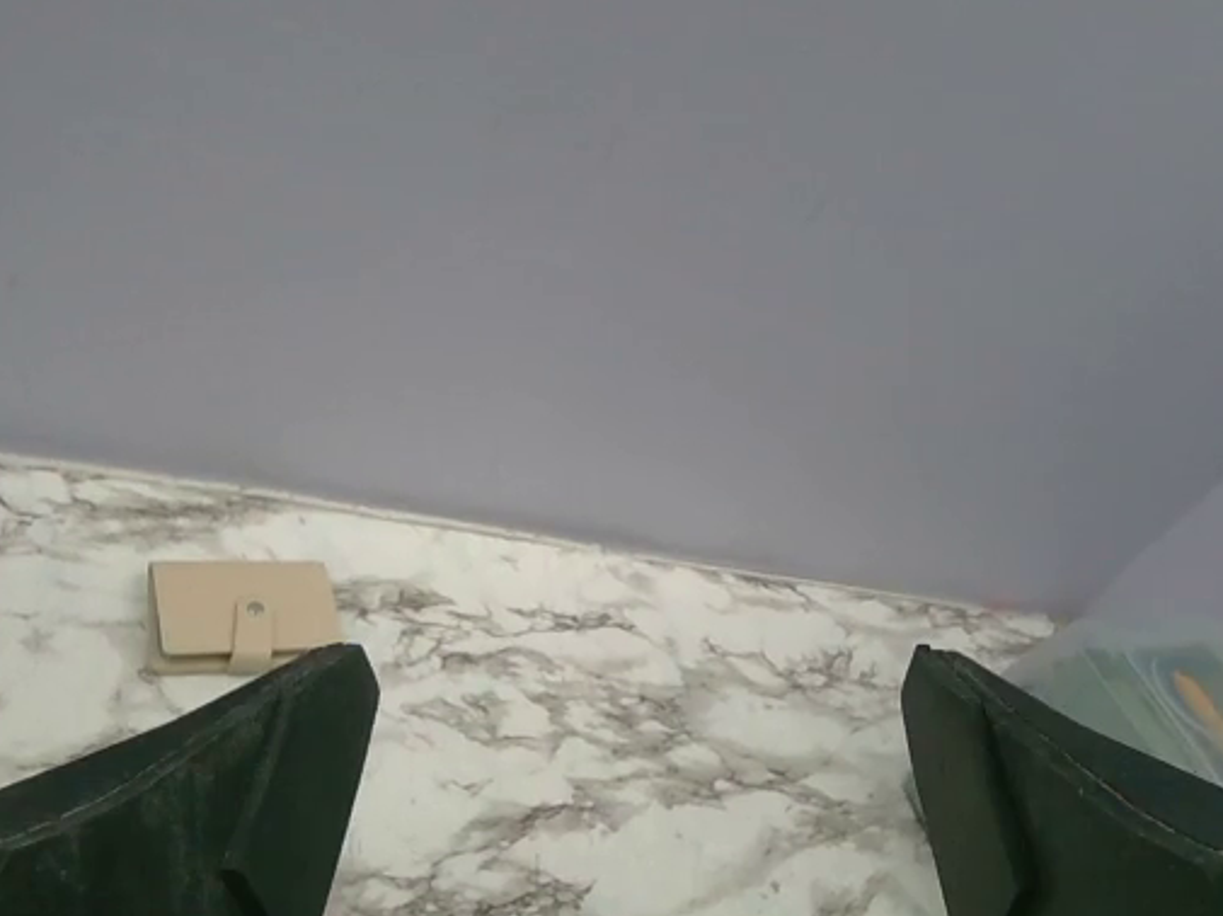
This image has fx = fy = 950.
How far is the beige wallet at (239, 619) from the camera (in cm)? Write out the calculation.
Physical size ≈ 10.7 cm
Edges: (151, 619), (337, 619)
Apparent size = 337 - 151 = 186 px
Distance from the camera = focal length * physical size / apparent size = 950 * 10.7 / 186 = 54.7 cm
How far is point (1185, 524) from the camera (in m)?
0.95
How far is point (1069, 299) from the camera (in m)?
0.71
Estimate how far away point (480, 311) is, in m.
0.61
